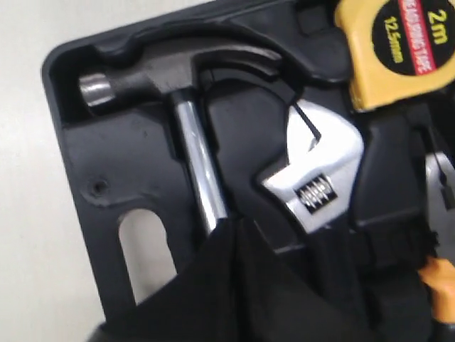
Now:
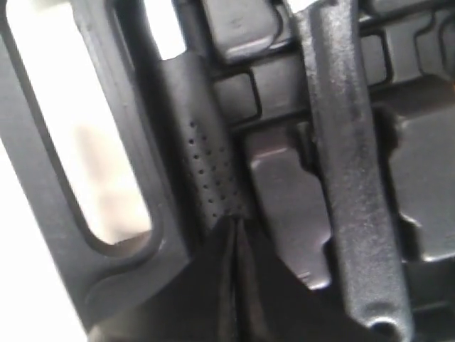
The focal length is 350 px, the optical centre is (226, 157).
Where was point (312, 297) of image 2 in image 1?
on the gripper
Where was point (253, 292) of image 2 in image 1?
on the gripper
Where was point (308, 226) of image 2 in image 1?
out of view
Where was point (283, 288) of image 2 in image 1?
on the gripper
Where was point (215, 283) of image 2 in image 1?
on the gripper
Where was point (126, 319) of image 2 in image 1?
on the gripper
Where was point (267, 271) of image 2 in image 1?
on the gripper
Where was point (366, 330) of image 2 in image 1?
on the gripper
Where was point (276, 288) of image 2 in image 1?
on the gripper
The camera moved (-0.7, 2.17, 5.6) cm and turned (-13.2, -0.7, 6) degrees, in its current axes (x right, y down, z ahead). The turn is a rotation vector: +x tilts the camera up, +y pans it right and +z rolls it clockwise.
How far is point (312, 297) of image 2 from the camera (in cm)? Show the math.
Same point in image 1: it moves with the camera, so can't triangulate
Depth by eye ≈ 7.2 cm
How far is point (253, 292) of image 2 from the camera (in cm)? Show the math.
Same point in image 1: it moves with the camera, so can't triangulate
Depth by eye ≈ 7.3 cm
